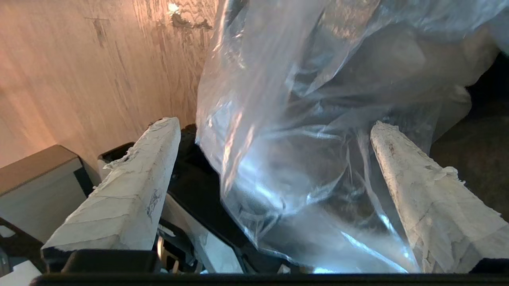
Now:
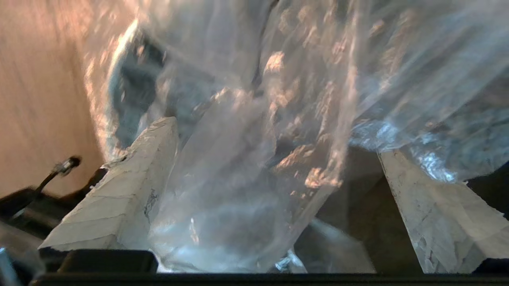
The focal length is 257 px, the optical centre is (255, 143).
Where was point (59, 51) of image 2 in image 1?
[150, 28]
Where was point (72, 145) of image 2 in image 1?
[158, 112]
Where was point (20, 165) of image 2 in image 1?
[118, 131]
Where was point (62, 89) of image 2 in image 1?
[151, 62]
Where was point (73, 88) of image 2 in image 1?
[160, 61]
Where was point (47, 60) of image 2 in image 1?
[141, 37]
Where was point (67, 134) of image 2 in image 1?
[154, 103]
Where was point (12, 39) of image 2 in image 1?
[115, 22]
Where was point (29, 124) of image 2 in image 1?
[125, 95]
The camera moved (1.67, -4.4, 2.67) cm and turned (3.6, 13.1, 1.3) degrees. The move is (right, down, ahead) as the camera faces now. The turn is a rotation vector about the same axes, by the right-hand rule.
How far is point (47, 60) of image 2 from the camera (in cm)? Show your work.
Same point in image 1: (141, 37)
Lens distortion: small
Corrected for the turn = (141, 37) rotated by (-3.6, -13.1, -1.3) degrees = (63, 45)
Disparity in x = 63 - 47 = 16 px
Pixels from centre = 63 - 255 = -192 px
Depth = (focal length * move right - pixels from centre * move ahead) / disparity = (257 * 1.67 - (-192) * 2.67) / 16 = (429.19 - (-512.64)) / 16 = 941.83 / 16 = 58.9 cm
